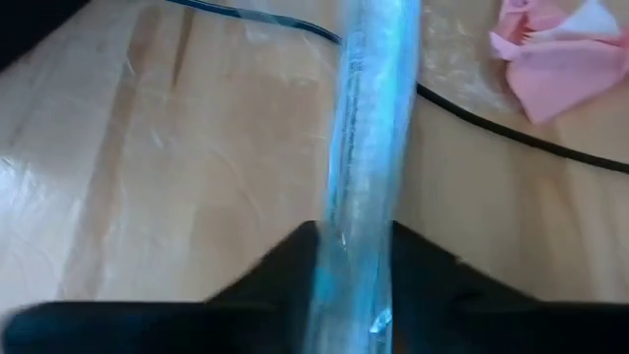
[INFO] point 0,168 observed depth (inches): 4
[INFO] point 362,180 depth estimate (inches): 5
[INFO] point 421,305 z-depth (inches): 3
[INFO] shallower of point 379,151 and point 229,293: point 229,293
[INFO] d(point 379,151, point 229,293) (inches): 3
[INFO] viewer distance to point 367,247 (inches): 4
